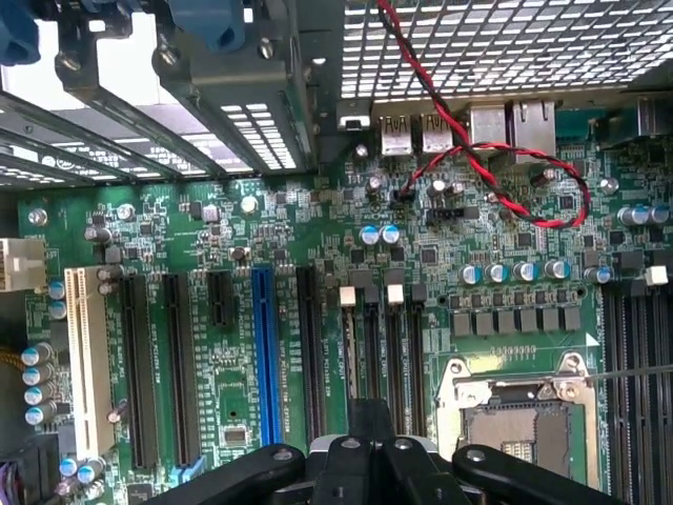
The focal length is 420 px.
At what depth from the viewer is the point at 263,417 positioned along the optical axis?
0.190 m

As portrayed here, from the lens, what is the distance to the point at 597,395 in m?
0.198

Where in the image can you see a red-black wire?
(482, 173)

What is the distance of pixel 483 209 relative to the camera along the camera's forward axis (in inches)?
7.75

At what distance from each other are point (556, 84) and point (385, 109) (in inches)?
2.56

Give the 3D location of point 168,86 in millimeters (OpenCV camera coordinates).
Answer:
(-36, -36, 88)

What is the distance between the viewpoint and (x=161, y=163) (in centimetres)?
16.6

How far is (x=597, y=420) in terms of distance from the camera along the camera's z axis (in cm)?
19.8

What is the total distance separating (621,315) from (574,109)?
0.322 feet

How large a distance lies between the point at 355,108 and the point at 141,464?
0.186 m

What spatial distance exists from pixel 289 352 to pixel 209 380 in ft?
0.134

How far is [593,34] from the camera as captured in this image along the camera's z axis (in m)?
0.117

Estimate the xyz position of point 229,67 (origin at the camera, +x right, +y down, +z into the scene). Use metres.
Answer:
(-0.022, -0.039, 0.085)

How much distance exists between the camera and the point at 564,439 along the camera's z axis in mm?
198

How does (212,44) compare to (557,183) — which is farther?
(557,183)

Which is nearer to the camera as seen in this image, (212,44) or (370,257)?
(212,44)

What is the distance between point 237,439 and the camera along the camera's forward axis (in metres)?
0.199
